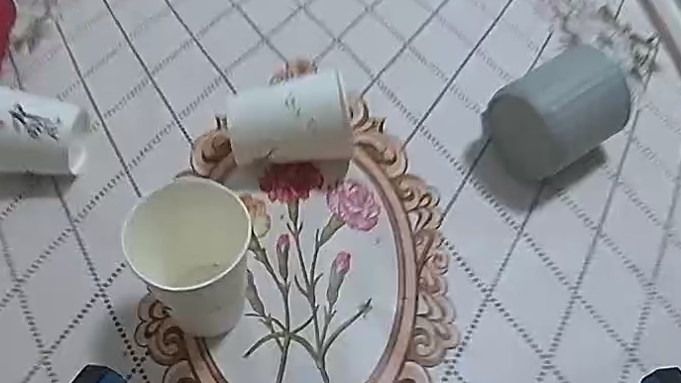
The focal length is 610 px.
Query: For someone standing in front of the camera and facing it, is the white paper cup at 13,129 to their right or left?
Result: Right.
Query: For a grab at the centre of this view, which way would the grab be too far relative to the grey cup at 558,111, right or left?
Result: Left.
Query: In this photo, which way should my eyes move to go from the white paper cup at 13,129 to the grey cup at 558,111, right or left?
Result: Right.
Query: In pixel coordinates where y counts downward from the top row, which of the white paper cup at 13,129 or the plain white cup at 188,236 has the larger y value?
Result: The plain white cup.
